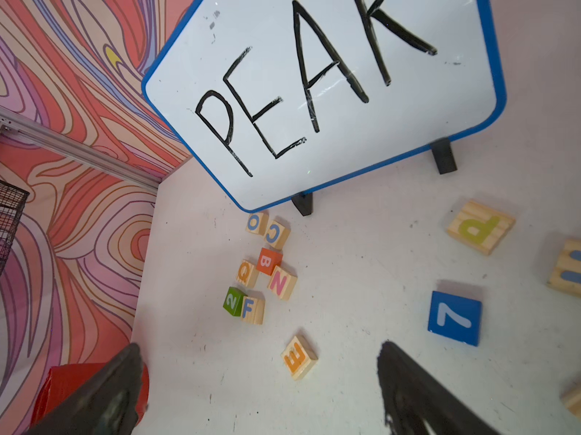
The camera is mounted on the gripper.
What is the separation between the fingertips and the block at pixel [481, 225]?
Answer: 19.9 cm
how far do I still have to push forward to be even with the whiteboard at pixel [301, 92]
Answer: 19.5 cm
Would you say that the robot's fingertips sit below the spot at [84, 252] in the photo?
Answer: yes
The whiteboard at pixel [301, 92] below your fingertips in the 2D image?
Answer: no
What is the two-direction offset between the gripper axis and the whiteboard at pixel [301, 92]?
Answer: right by 3.5 cm and up by 8.3 cm
